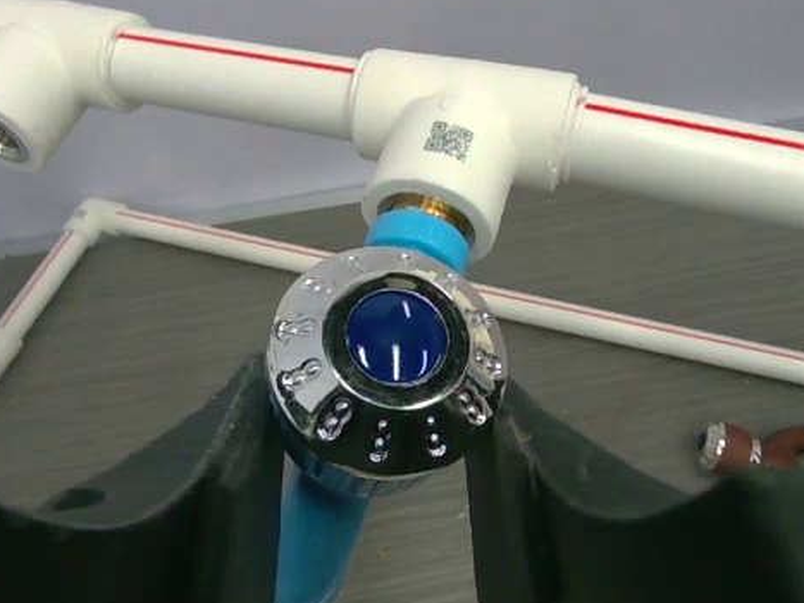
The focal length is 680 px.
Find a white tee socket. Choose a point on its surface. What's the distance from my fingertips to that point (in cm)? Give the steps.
Where the fingertips would meet: pixel (377, 371), depth: about 14.9 cm
White tee socket: pixel (33, 55), depth: about 21.4 cm
Forward = object depth - fingertip depth = 21.4 - 14.9 = 6.5 cm
Right of the fingertips: about -11.2 cm
Down from the fingertips: about -9.2 cm
Total distance = sqrt(forward^2 + right^2 + down^2) = sqrt(6.5^2 + (-11.2)^2 + (-9.2)^2) = 15.9 cm
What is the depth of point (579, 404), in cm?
55.3
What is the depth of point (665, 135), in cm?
17.6
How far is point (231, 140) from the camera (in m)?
0.663
